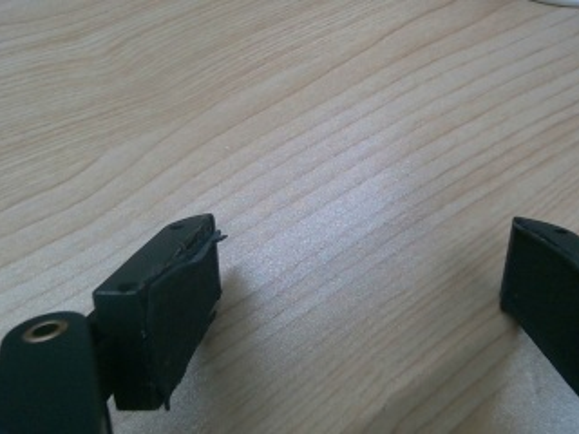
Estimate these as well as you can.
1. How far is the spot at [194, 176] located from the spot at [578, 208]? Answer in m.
~0.118 m
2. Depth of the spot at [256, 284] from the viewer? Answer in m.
~0.108 m
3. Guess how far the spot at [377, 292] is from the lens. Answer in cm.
~10.4 cm
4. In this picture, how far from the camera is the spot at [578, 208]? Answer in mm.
~111 mm
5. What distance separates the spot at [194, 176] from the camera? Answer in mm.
~126 mm
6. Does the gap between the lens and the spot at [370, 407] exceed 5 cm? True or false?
true
